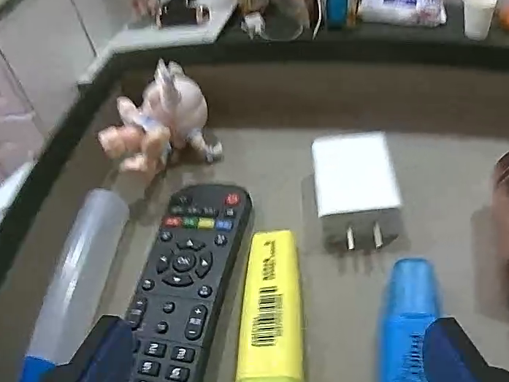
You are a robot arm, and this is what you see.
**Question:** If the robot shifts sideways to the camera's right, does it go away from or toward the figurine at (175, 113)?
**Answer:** Away from.

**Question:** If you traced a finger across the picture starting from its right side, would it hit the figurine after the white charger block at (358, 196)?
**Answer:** Yes.

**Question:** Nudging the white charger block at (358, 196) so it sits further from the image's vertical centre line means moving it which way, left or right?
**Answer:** Right.

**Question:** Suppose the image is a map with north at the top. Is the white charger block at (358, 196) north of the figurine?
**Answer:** No.

